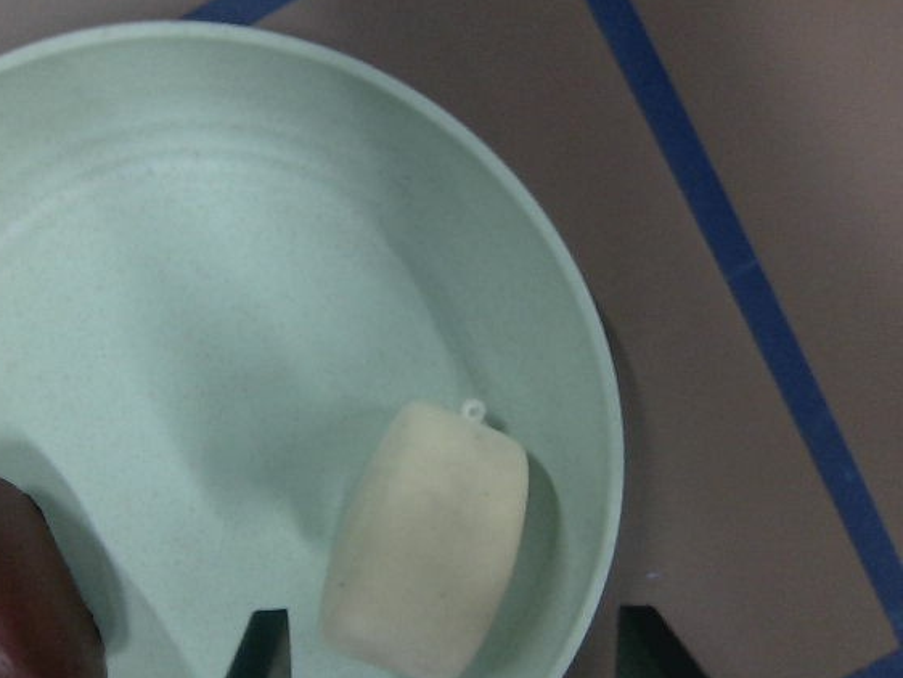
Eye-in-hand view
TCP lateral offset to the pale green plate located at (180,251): left: 65 millimeters
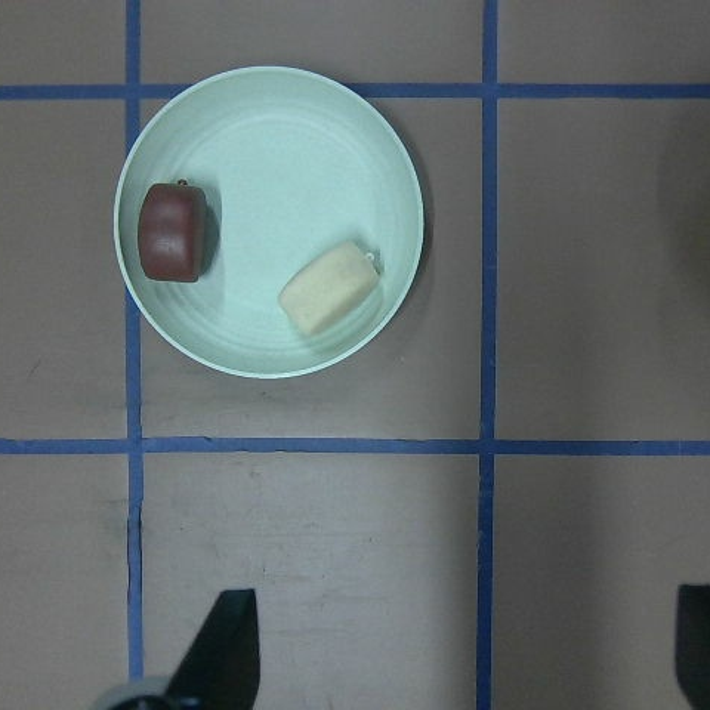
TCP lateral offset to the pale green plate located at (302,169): left: 84 millimeters
